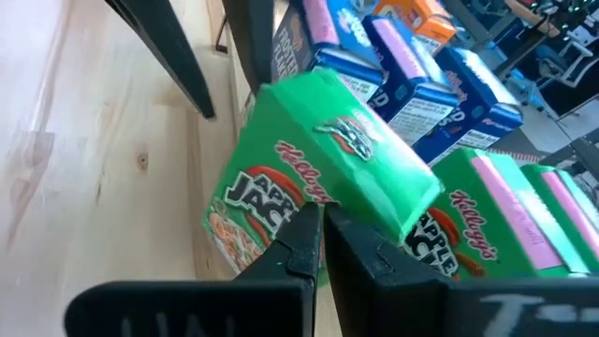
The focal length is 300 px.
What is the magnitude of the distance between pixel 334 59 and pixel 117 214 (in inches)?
7.30

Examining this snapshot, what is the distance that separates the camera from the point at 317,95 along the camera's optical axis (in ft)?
0.37

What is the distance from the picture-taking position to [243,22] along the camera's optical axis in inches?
4.55

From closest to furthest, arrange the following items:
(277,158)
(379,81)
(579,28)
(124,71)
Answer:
(277,158) → (379,81) → (124,71) → (579,28)

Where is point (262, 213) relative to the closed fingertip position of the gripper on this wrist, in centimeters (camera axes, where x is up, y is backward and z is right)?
(-0.3, -2.8, -2.7)

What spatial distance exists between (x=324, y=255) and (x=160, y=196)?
0.18m

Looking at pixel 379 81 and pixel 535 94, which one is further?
pixel 535 94

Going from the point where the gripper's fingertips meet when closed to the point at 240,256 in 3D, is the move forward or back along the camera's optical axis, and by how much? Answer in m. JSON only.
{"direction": "forward", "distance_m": 0.057}

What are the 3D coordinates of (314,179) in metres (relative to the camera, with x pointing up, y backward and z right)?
(-0.004, -0.109, 0.006)

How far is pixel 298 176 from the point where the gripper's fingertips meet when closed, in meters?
0.02

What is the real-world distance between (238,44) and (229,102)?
0.21 metres

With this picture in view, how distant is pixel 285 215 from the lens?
0.416 ft

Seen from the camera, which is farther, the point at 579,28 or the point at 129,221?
the point at 579,28

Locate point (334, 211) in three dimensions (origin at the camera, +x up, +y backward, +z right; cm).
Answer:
(-1.4, -9.6, 1.1)

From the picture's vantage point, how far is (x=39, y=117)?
9.10 inches

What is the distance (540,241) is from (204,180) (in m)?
0.23

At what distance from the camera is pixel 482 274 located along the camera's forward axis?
135 millimetres

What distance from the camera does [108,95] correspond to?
0.27m

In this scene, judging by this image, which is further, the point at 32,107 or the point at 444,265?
the point at 32,107

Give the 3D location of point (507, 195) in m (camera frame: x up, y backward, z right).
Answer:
(-0.013, -0.136, 0.094)

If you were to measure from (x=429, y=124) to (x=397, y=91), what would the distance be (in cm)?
3.6

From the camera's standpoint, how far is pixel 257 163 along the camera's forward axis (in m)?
0.13

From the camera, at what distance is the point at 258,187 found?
13.2 centimetres

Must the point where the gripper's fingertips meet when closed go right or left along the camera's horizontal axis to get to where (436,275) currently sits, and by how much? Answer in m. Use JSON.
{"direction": "right", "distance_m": 0.017}

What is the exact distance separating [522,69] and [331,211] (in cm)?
430.2

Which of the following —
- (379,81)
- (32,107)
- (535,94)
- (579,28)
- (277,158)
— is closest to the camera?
(277,158)

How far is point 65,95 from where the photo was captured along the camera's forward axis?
0.25 m
